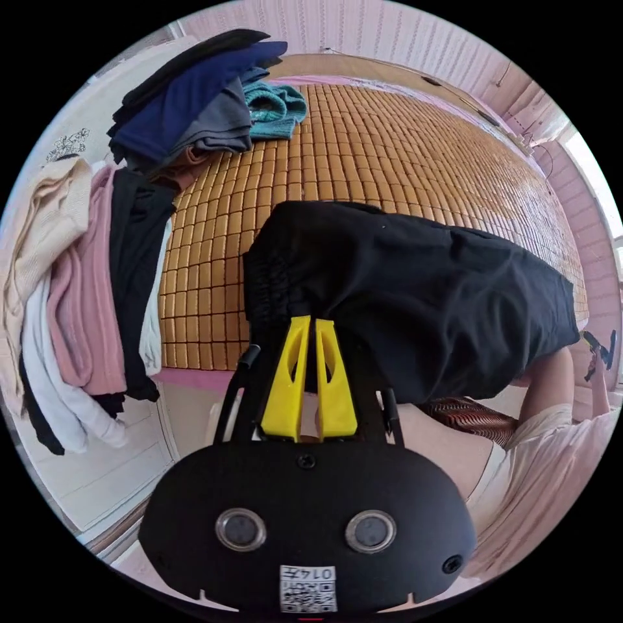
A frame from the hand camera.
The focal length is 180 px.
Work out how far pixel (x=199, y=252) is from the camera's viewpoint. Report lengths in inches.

About 11 in from the camera.

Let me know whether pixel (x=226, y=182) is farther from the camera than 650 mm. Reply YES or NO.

NO

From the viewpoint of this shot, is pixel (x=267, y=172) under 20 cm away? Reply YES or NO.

NO

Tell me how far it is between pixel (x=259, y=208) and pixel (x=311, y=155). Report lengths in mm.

Looks like 178 mm.

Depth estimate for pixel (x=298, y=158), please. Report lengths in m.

0.30 m, roughly.

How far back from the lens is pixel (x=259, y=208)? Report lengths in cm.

Estimated at 29 cm.

